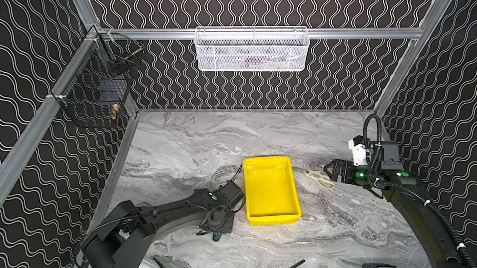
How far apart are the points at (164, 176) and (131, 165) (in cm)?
14.9
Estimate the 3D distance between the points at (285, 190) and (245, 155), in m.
0.218
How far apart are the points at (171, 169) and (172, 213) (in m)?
0.528
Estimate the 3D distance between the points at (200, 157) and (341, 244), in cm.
60.9
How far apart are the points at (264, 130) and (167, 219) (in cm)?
72.4
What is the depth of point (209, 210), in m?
0.607
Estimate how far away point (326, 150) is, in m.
1.088
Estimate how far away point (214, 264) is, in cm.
80.7
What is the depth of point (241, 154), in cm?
107.7
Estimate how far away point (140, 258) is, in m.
0.458
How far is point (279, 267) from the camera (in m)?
0.804
